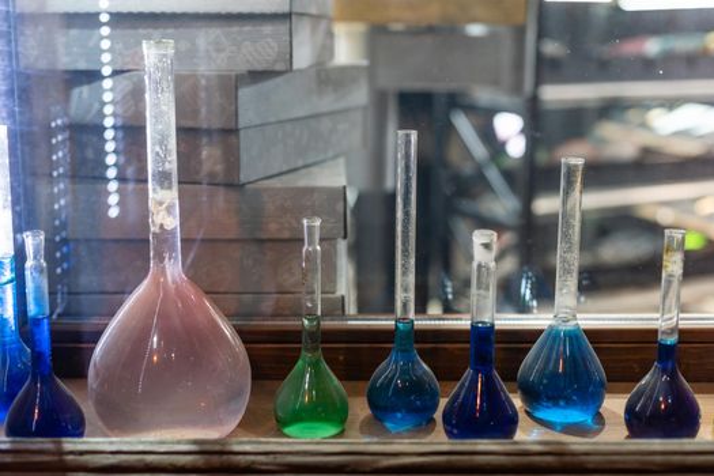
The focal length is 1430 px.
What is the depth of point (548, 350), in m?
1.136
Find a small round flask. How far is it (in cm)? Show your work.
Pixel: (167, 313)
Opposite edges: (157, 41), (170, 435)
Span in the image = √((170 − 157)² + (435 − 41)²) = 394 px
True span ≈ 30.0 cm
Depth = focal length × true span ÷ span in the image = 1430 × 30.0 ÷ 394 = 108.9 cm
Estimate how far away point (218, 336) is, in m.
1.103
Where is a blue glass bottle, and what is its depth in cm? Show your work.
Pixel: (403, 365)
Opposite edges: (403, 430), (405, 131)
Span in the image = √((405 − 403)² + (430 − 131)²) = 299 px
True span ≈ 23.4 cm
Depth = focal length × true span ÷ span in the image = 1430 × 23.4 ÷ 299 = 111.9 cm
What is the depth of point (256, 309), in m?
1.247
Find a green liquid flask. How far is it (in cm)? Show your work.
Pixel: (312, 371)
Opposite edges: (312, 437), (314, 216)
Span in the image = √((314 − 312)² + (437 − 216)²) = 221 px
True span ≈ 17.1 cm
Depth = focal length × true span ÷ span in the image = 1430 × 17.1 ÷ 221 = 110.6 cm
